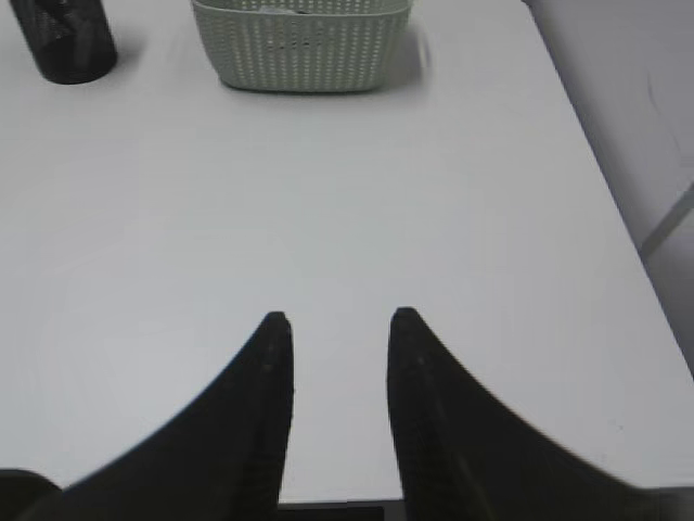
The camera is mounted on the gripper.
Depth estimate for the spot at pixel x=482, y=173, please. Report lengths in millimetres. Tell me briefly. Measured from the camera, the spot at pixel x=482, y=173 is 450 millimetres away.
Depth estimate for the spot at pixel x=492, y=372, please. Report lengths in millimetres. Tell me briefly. Measured from the camera, the spot at pixel x=492, y=372 is 342 millimetres away.
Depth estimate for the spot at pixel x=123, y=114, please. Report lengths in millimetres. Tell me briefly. Measured from the camera, the spot at pixel x=123, y=114 is 477 millimetres away.
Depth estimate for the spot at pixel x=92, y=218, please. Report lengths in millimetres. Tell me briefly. Measured from the camera, the spot at pixel x=92, y=218 is 402 millimetres away.
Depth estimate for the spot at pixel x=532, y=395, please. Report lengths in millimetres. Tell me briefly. Measured from the camera, the spot at pixel x=532, y=395 is 334 millimetres away.
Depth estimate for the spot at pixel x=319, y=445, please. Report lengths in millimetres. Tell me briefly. Measured from the camera, the spot at pixel x=319, y=445 is 311 millimetres away.
